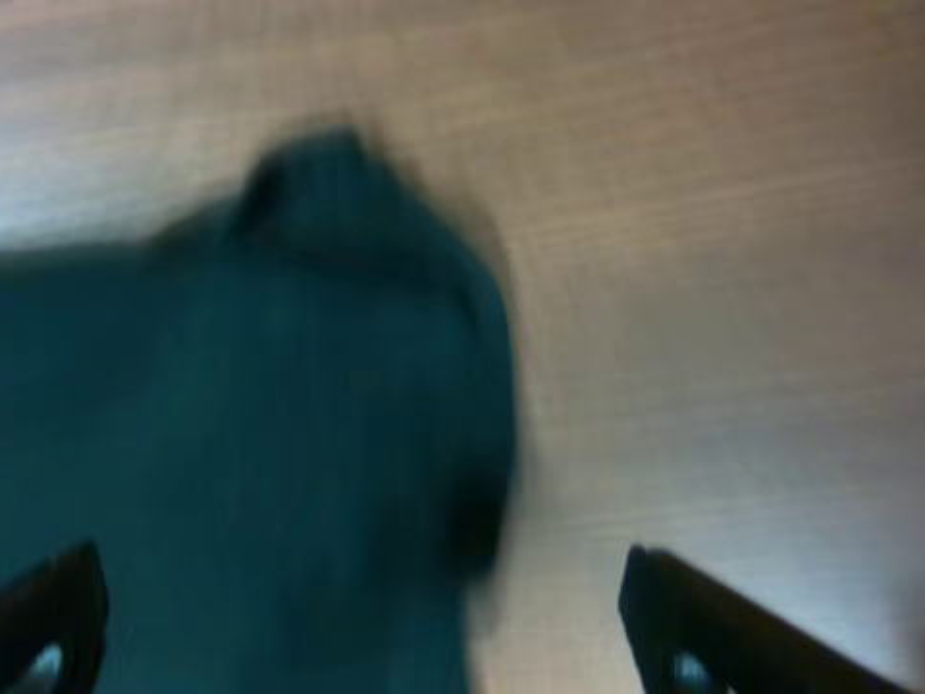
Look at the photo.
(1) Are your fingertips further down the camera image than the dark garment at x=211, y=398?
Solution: yes
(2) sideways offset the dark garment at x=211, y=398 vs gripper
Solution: left by 4.3 cm
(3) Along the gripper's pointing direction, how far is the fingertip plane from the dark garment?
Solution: 6.8 cm
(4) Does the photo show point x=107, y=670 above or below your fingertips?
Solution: below
